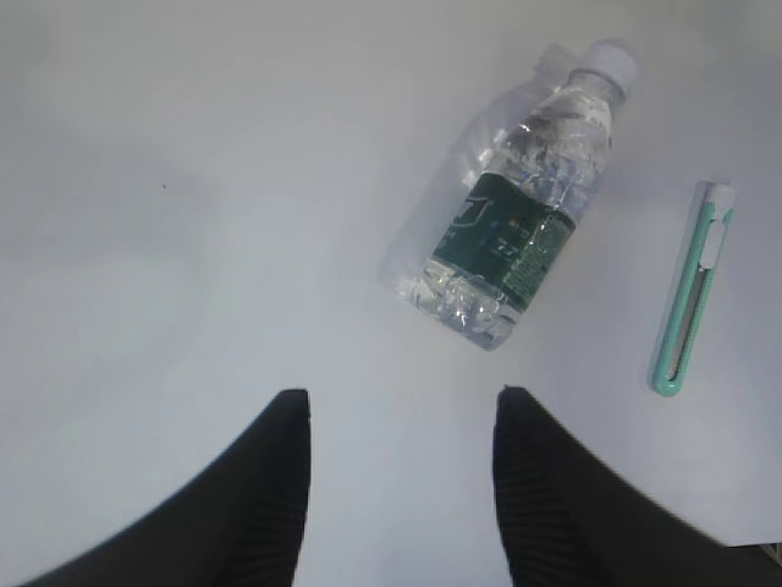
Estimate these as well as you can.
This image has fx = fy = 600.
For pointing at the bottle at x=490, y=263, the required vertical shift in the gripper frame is down.
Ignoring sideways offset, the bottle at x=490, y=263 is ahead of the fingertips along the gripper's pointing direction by 18.9 centimetres.
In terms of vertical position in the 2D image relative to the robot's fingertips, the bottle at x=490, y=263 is further up.
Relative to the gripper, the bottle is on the right.
